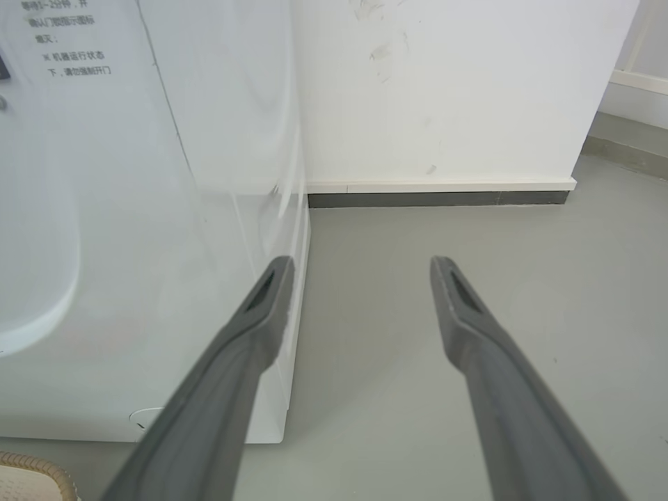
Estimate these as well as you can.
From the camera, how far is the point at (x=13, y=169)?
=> approximately 21.7 cm
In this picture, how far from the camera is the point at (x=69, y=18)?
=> approximately 14.6 cm
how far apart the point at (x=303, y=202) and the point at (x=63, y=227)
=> approximately 48.6 cm
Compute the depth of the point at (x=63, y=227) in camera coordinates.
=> approximately 24.2 cm
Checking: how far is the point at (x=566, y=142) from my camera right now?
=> approximately 76.4 cm
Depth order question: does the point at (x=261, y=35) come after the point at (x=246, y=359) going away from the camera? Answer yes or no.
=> yes
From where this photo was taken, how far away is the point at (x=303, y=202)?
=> approximately 70.5 cm
